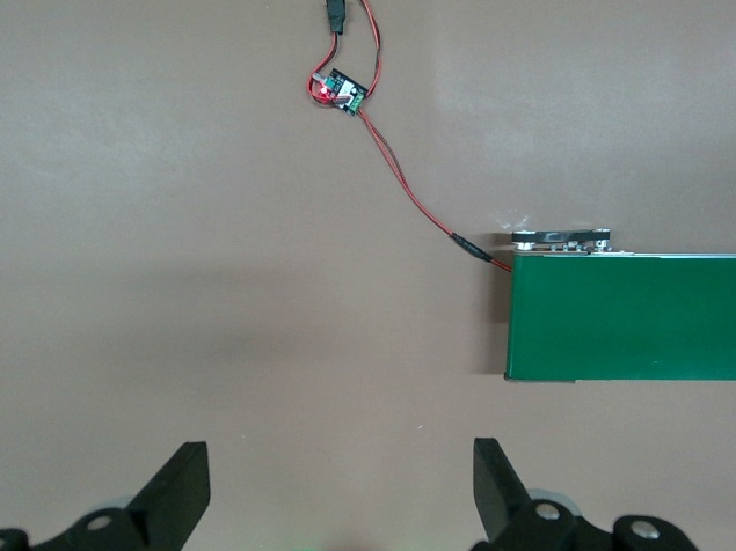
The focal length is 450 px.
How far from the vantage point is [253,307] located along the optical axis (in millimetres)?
595

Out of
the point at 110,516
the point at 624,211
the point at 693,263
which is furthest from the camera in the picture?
the point at 624,211

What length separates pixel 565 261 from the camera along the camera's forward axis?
0.500 m

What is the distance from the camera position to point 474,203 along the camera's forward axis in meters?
0.560

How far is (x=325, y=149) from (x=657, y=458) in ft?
2.033

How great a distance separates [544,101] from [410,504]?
1.877 ft

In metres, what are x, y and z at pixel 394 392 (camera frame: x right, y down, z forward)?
(0.037, 0.161, 0.612)

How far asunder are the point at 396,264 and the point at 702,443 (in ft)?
1.623

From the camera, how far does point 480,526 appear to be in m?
0.647

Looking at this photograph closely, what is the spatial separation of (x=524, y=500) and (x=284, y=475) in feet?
1.962

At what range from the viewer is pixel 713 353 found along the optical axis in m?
0.511

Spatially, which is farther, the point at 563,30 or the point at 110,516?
the point at 563,30

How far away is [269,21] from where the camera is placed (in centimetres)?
52.7

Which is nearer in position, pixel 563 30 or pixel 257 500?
pixel 563 30

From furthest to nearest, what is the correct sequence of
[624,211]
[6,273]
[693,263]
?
[6,273]
[624,211]
[693,263]

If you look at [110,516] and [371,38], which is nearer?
[110,516]

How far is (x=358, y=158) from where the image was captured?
55.4cm

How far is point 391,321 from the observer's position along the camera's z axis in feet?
1.945

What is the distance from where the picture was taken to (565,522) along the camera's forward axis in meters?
0.099

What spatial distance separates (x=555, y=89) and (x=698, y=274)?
26.8 cm

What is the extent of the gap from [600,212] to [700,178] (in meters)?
0.125

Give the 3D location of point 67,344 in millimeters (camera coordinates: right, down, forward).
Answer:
(-412, 95, 614)

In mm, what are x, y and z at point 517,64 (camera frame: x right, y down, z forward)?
(177, -250, 528)
